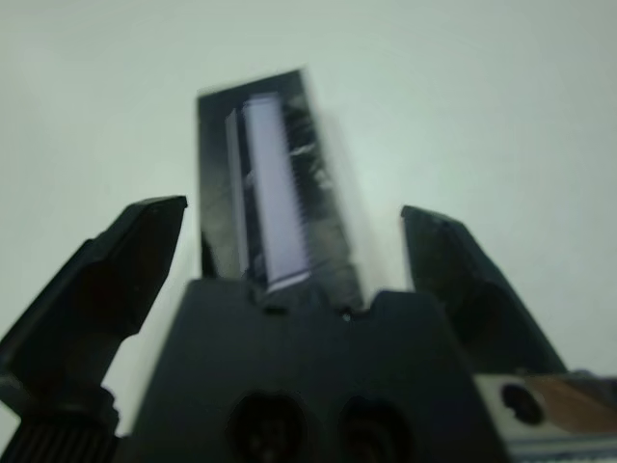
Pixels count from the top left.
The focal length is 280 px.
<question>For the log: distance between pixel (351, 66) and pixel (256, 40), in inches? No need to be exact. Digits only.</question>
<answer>3</answer>
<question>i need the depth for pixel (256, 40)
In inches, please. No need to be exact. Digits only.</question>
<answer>8</answer>
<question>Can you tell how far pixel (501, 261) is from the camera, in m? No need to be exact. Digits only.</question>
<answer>0.12</answer>
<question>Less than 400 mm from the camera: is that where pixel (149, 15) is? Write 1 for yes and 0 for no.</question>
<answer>1</answer>
